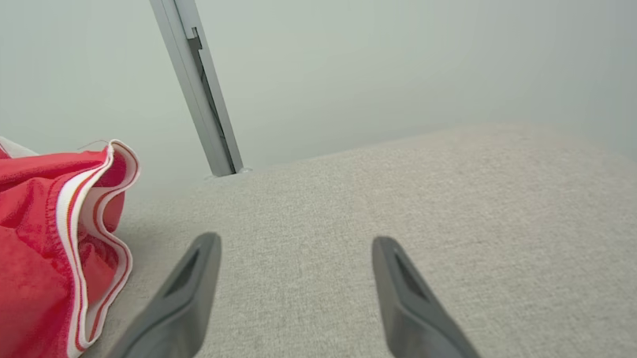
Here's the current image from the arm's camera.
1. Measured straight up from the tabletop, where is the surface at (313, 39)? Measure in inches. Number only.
2.2
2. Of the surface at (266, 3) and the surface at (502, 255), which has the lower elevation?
surface at (502, 255)
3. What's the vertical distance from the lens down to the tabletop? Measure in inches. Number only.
7.1
